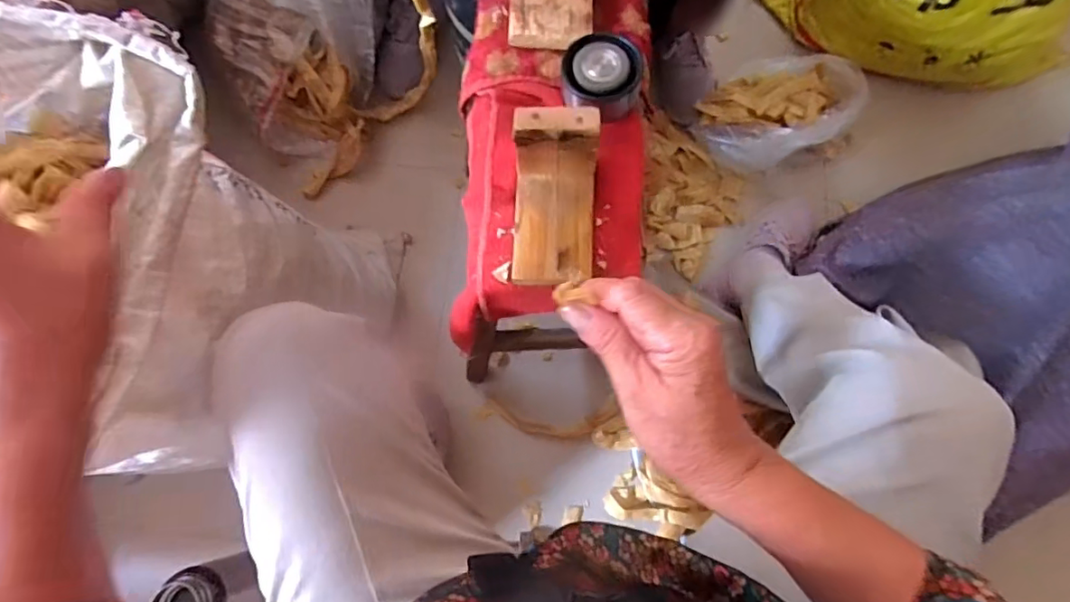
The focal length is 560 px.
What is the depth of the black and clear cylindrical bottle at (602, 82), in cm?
45.4
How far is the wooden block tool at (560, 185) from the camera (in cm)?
40.8
